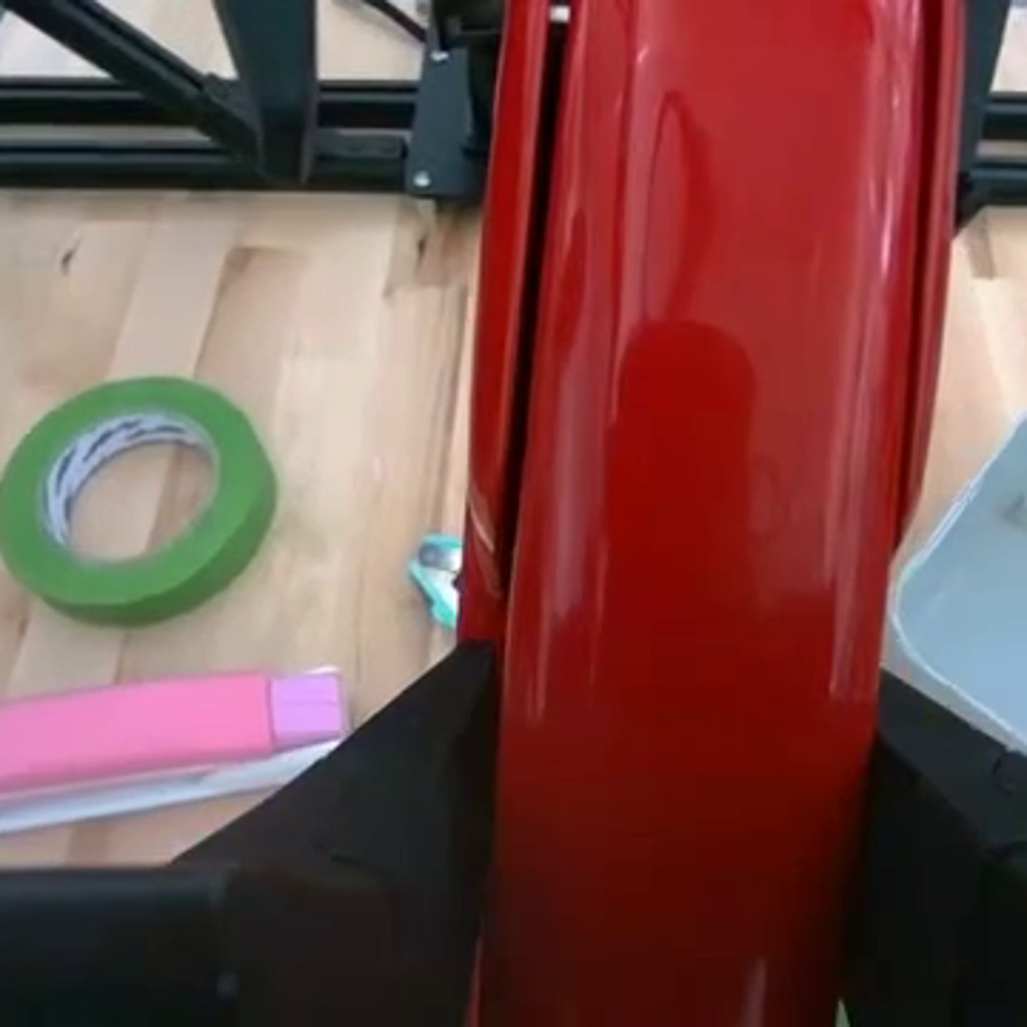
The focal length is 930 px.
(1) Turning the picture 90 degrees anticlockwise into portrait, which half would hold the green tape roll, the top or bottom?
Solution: Bottom.
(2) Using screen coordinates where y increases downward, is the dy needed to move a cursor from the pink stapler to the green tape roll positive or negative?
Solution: Negative.
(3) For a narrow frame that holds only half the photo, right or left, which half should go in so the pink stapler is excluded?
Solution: Right.
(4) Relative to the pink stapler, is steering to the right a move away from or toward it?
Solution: Away from.
